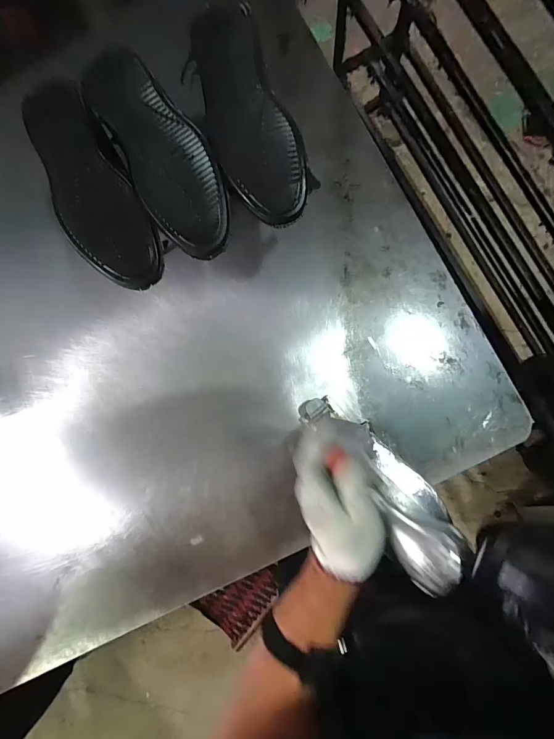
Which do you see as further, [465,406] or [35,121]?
[465,406]

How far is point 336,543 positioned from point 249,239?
0.486m

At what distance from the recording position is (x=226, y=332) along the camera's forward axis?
0.617m

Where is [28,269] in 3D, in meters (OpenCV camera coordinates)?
(-0.465, -0.188, 0.649)

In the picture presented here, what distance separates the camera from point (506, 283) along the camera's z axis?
3.733 feet

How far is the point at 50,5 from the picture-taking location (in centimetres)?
132.9

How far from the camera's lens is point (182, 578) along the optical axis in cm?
59.5

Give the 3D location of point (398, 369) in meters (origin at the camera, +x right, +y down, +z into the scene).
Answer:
(0.202, 0.001, 0.575)

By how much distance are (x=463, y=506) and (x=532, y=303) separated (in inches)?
29.14

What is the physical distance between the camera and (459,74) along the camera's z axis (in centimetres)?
74.4

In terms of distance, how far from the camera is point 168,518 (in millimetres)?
601

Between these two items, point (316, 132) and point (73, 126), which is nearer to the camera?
point (73, 126)

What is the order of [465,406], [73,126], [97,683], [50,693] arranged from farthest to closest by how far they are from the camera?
[97,683] > [50,693] > [465,406] > [73,126]

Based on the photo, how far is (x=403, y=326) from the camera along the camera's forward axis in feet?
1.895

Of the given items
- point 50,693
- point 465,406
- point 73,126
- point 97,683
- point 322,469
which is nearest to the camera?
point 322,469

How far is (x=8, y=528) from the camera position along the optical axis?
2.107 feet

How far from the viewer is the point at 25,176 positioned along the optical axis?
25.60 inches

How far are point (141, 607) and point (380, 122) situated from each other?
5.501 ft

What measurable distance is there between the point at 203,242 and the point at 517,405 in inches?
21.11

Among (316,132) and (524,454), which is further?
(524,454)

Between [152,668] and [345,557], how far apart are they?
1506 mm

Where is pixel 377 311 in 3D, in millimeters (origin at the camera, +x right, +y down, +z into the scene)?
(168, -98, 580)

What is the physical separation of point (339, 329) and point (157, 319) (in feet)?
1.062
